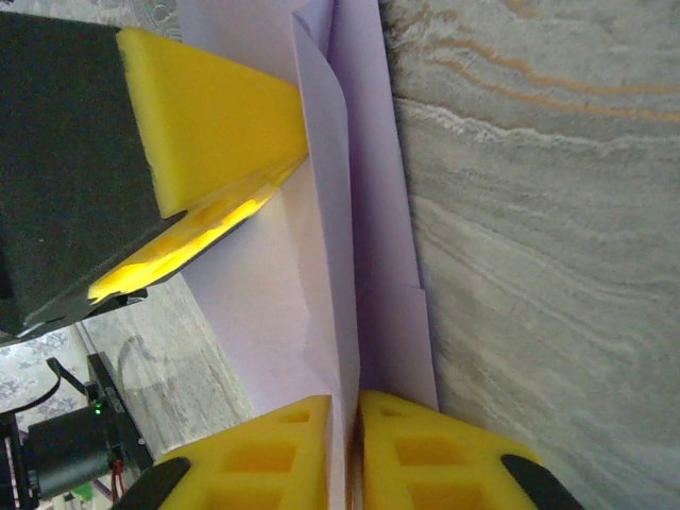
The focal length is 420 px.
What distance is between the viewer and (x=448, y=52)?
69 mm

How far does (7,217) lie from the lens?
0.074m

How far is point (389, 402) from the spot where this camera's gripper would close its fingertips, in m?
0.014

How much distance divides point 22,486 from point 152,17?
0.351 meters

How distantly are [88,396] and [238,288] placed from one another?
390 millimetres

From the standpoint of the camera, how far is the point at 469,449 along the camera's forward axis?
6.8 cm

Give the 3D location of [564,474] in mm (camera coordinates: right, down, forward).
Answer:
(35, 35, 65)

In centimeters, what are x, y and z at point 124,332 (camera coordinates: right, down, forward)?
(-16.3, 5.8, 31.0)

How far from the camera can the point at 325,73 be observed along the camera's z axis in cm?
8.1

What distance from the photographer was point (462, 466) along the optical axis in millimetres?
62

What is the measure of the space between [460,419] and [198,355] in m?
0.141

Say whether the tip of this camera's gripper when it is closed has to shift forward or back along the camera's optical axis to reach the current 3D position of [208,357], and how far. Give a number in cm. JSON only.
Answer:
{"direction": "forward", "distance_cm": 8.6}

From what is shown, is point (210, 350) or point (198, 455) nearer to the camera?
point (198, 455)

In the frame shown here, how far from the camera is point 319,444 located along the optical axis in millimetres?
70

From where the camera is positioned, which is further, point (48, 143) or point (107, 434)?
point (107, 434)

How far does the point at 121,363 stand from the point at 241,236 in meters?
0.275

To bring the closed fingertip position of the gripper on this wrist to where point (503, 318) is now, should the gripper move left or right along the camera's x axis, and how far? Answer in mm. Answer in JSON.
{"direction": "right", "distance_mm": 26}

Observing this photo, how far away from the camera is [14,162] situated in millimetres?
73

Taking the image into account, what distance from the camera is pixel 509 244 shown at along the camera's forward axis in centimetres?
6.6

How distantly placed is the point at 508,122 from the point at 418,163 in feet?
0.061

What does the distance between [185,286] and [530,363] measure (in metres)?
0.159

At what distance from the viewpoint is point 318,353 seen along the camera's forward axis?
0.363 ft

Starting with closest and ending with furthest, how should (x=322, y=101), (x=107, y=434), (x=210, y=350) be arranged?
(x=322, y=101) < (x=210, y=350) < (x=107, y=434)

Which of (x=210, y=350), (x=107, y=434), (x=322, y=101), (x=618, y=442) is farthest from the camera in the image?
(x=107, y=434)

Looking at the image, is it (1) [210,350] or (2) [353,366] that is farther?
(1) [210,350]

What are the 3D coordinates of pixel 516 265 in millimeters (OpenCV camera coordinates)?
(28, 2, 66)

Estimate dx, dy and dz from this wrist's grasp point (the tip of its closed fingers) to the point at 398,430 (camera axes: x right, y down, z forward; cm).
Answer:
(0.9, -0.5, -2.1)
